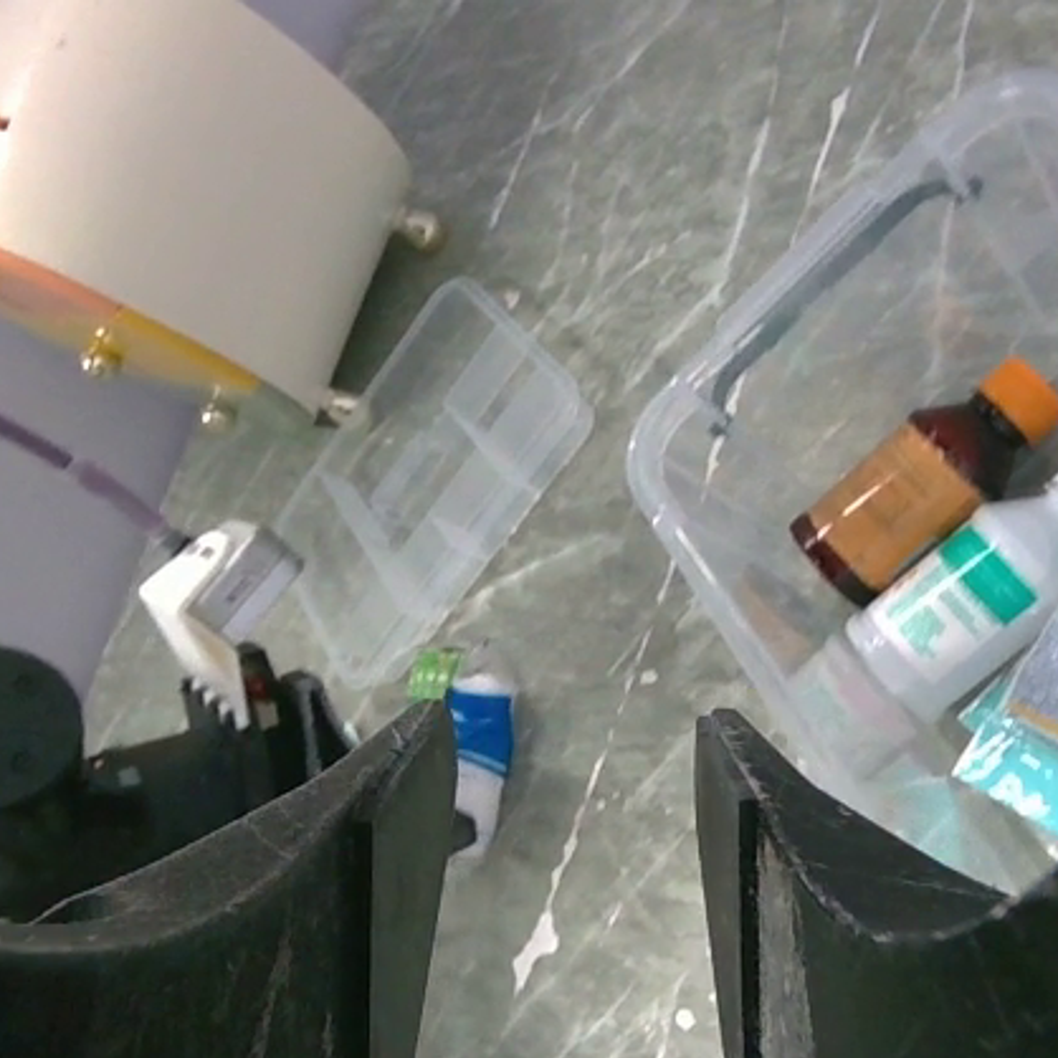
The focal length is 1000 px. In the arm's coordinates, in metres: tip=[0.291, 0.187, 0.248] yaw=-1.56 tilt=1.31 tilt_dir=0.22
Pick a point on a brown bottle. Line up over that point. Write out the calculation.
Brown bottle: pixel (940, 466)
Where the gripper would land: (1044, 854)
Offset right in the picture ≈ -0.006 m
Offset up in the picture ≈ 0.126 m
Picture right, in the arm's axes = (cos(yaw), sin(yaw)) = (cos(-1.56), sin(-1.56)) = (0.011, -1.000)
Picture up, in the arm's axes = (-sin(yaw), cos(yaw)) = (1.000, 0.011)
Move = offset right × picture right + offset up × picture up = -0.006 × (0.011, -1.000) + 0.126 × (1.000, 0.011) = (0.126, 0.007) m
Target = tip + move = (0.291, 0.187) + (0.126, 0.007) = (0.417, 0.194) m
Distance to move = √(0.126² + 0.007²) = 0.126 m
Lined up to begin with (within 0.02 m)? 0.126 ≥ 0.02, so no
